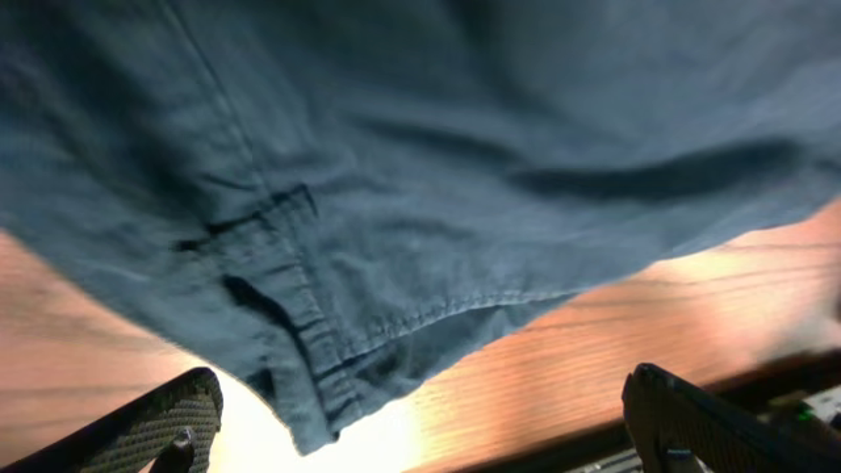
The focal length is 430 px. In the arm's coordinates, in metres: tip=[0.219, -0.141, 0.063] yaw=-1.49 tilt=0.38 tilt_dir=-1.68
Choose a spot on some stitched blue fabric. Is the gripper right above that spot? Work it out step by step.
Stitched blue fabric: at (331, 179)
Going straight down, the gripper lands at: (348, 237)
Offset right in the image ≈ -0.003 m
Offset up in the image ≈ 0.022 m
Image right, in the arm's axes = (cos(yaw), sin(yaw)) = (cos(-1.49), sin(-1.49)) = (0.081, -0.997)
Image up, in the arm's axes = (-sin(yaw), cos(yaw)) = (0.997, 0.081)
Move = offset right * image right + offset up * image up = -0.003 * (0.081, -0.997) + 0.022 * (0.997, 0.081) = (0.022, 0.005) m
Goal = tip + move = (0.219, -0.141) + (0.022, 0.005) = (0.241, -0.136) m
Distance to move = sqrt(0.022^2 + 0.005^2) = 0.023 m
Lined up (within 0.02 m)? 0.023 >= 0.02, so no
